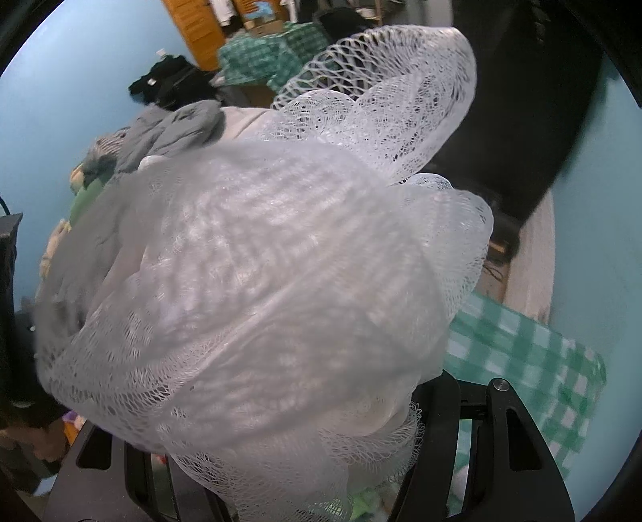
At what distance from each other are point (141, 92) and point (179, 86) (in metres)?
0.449

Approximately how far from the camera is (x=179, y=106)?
142.2 centimetres

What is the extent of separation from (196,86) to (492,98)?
1.945 meters

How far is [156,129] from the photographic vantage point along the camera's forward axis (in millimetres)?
945

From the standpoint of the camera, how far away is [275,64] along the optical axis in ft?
3.765

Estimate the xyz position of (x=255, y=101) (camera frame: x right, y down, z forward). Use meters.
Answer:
(-0.444, -1.258, 1.632)

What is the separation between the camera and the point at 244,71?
1323mm

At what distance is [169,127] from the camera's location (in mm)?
922

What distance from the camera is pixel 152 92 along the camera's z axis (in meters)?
1.317

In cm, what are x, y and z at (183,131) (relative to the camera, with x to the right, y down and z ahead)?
(-59.2, -59.8, 91.6)

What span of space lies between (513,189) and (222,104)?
220.1 cm

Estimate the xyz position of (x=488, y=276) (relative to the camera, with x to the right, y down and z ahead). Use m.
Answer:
(0.787, 0.070, 0.895)

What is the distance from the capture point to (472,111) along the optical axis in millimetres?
603

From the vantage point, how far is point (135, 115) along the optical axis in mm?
1408

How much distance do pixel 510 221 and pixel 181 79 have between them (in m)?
2.232

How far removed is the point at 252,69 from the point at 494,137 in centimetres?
151.4

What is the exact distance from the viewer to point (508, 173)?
2.316 ft

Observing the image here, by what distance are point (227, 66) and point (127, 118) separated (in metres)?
0.943
